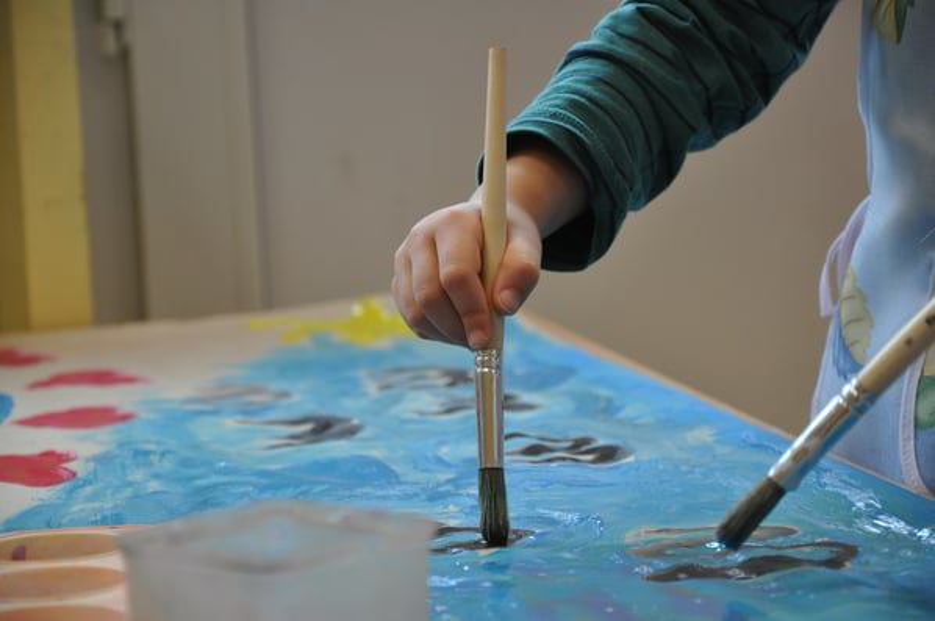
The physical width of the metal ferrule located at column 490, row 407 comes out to 10 millimeters.
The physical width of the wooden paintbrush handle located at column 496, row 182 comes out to 9 millimeters.
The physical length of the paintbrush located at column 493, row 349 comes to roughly 204 millimeters.
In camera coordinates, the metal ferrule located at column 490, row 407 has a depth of 800 millimeters.
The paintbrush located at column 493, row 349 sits 803 millimeters from the camera.
